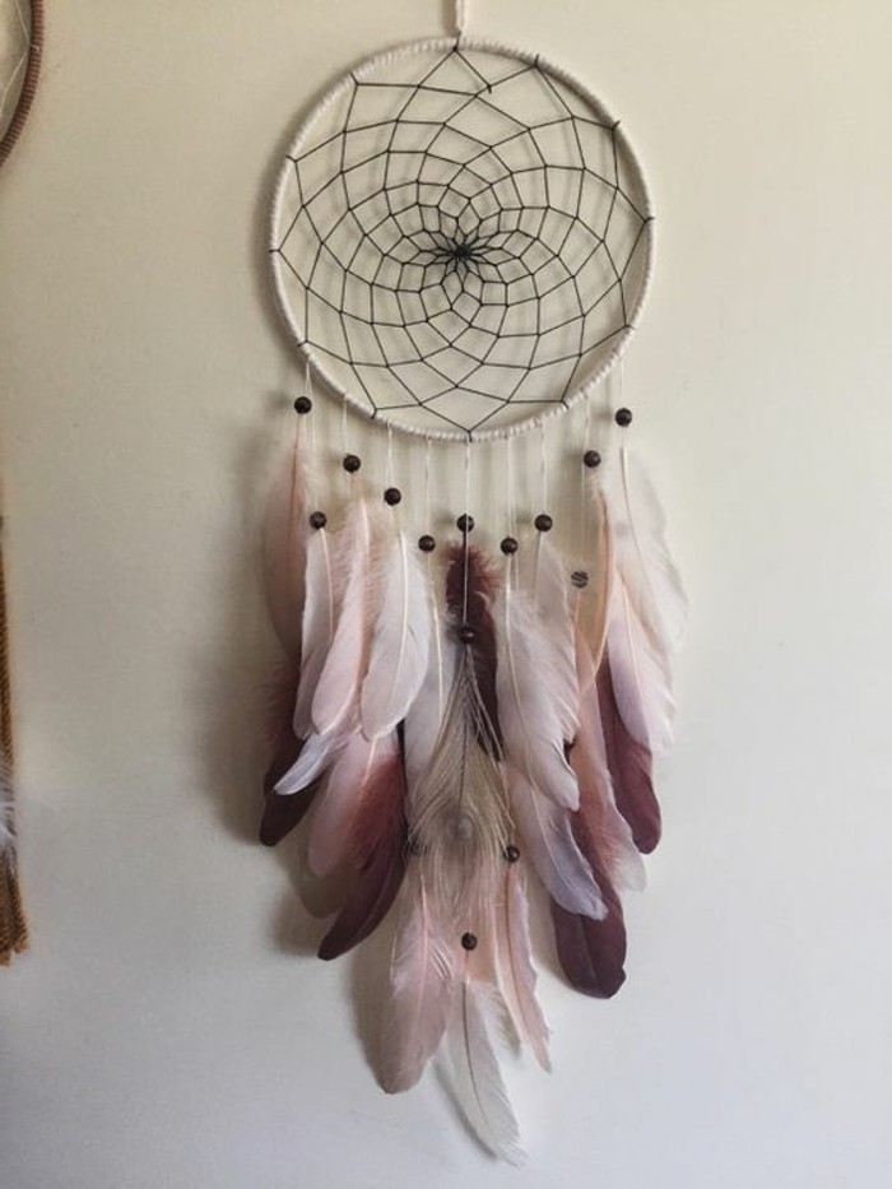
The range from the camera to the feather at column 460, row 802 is 761 millimeters.
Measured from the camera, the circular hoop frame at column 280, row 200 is 743 millimeters away.
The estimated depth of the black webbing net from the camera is 746 millimeters.
